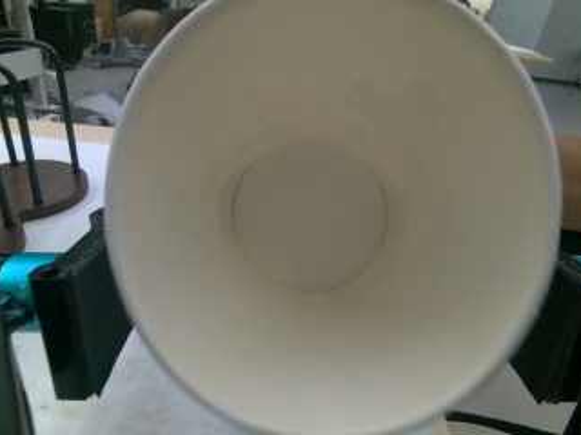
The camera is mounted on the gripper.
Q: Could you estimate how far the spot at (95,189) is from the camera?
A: 38.2 cm
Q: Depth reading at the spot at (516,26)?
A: 474.7 cm
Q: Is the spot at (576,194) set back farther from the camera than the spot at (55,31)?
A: no
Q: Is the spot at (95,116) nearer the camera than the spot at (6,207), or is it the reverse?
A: the spot at (6,207)
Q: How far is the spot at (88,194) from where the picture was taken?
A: 37.2 cm
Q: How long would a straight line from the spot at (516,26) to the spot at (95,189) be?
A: 565.1 cm
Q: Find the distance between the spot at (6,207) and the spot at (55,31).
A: 364.7 cm
